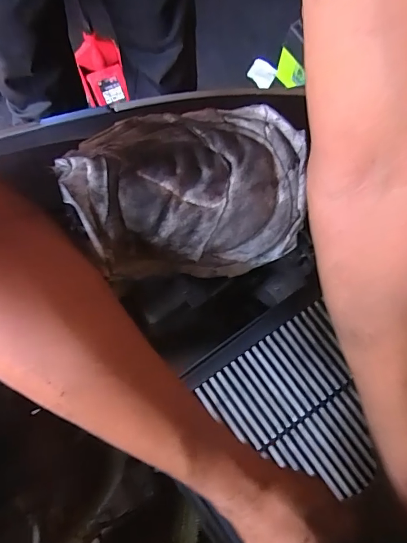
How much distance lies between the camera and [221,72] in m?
1.801

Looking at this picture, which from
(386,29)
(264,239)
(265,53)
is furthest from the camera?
(265,53)

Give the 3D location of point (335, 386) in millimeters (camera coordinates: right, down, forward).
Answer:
(127, 111, 402)

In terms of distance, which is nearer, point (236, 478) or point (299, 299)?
point (236, 478)

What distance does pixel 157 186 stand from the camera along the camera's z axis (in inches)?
10.37

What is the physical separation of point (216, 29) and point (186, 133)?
1.725m

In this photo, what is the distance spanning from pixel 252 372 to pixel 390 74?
286mm

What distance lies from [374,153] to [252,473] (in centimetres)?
20.0

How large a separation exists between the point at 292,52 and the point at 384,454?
63.99 inches

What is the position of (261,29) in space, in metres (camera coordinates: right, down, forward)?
(0.227, -0.957, 1.668)

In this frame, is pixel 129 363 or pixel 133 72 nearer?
pixel 129 363

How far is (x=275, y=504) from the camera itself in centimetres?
25.8

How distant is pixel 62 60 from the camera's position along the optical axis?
2.382 feet

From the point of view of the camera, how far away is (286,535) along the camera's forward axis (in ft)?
0.843

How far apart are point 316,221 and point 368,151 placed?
0.201 ft

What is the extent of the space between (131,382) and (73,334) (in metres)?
0.044

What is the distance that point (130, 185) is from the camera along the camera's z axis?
0.255 meters

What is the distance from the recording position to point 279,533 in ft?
0.844

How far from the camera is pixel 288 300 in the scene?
428mm

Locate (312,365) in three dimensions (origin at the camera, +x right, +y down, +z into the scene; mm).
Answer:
(105, 91, 406)

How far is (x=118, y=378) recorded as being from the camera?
0.762 ft

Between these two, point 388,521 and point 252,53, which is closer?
point 388,521

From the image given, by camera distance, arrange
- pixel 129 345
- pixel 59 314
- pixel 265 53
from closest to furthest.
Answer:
1. pixel 59 314
2. pixel 129 345
3. pixel 265 53
